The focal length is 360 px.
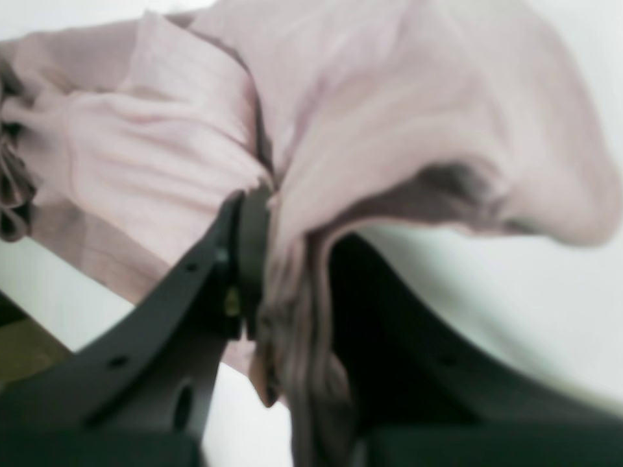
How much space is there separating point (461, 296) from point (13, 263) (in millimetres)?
387

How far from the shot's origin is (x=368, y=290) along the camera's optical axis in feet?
0.256

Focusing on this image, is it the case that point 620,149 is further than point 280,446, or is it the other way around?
point 280,446

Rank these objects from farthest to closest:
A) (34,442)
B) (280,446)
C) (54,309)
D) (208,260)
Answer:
(54,309) → (280,446) → (208,260) → (34,442)

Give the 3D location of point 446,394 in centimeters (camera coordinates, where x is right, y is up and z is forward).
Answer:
(2.0, -2.4, 5.4)

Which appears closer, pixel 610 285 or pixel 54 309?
pixel 610 285

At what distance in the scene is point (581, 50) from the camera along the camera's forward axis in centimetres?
11.0

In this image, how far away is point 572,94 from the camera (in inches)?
4.15

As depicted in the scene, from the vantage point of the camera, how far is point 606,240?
4.38 inches

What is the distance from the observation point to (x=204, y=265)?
0.082 metres

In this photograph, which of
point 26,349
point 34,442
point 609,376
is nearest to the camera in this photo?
point 34,442

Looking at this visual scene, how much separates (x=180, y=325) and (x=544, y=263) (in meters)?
0.113

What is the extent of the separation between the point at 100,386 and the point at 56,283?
0.941ft

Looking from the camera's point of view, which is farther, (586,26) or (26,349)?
(26,349)

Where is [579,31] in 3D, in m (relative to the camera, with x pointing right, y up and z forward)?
(0.080, 0.061, 0.112)

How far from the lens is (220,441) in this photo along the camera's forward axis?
0.188 metres

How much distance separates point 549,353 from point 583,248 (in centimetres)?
3.6

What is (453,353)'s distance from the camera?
0.062 m

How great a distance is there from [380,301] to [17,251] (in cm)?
37.2

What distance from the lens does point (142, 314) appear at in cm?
6.6

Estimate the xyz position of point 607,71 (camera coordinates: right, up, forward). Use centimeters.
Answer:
(8.6, 4.8, 11.0)

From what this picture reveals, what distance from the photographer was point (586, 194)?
10.5 centimetres

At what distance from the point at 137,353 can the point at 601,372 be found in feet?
0.438
